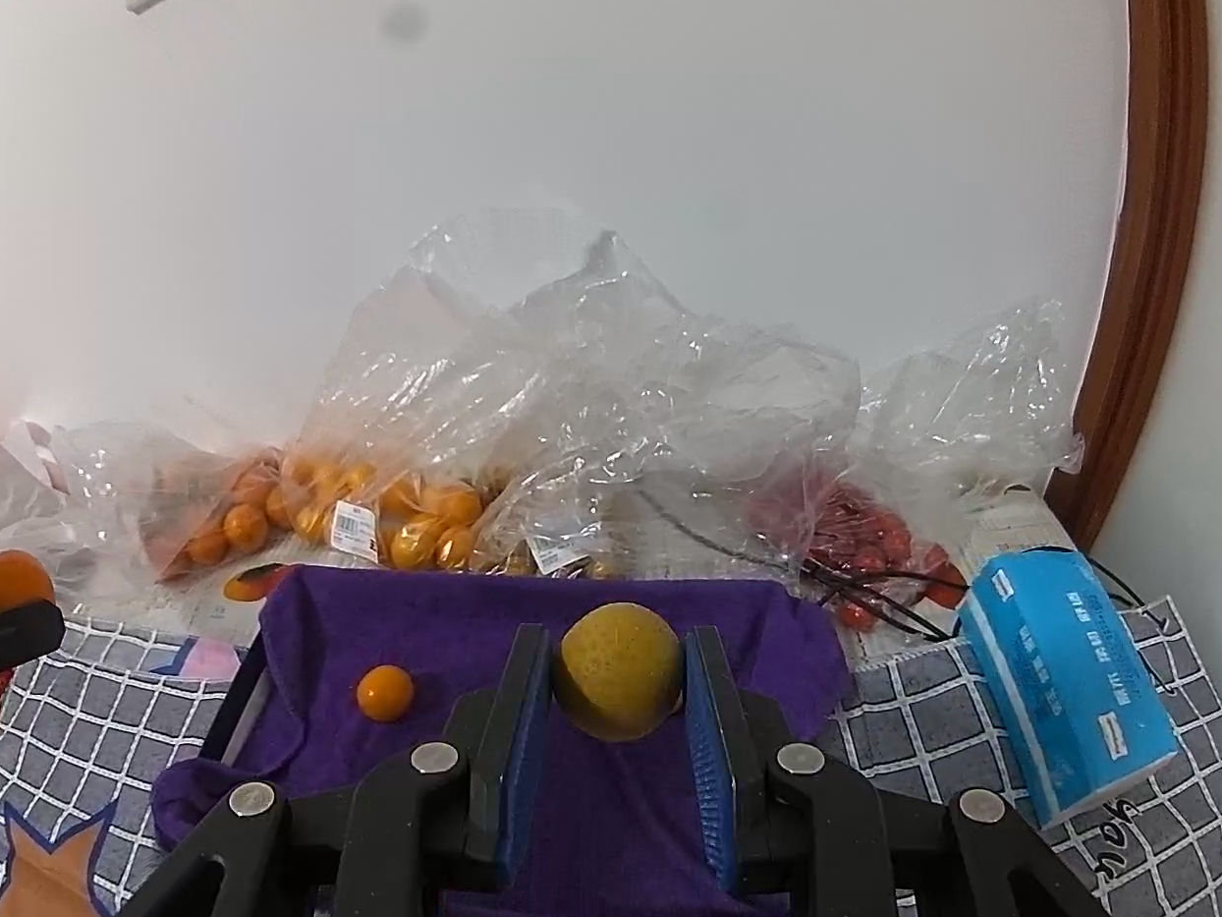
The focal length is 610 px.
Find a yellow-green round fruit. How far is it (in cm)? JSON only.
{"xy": [619, 669], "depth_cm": 10.9}
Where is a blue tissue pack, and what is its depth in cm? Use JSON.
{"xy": [1069, 687], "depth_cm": 23.5}
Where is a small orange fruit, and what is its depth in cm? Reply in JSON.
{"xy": [386, 692], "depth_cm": 30.8}
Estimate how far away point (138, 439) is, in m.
0.344
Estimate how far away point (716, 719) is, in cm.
8.6
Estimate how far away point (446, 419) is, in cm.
41.3
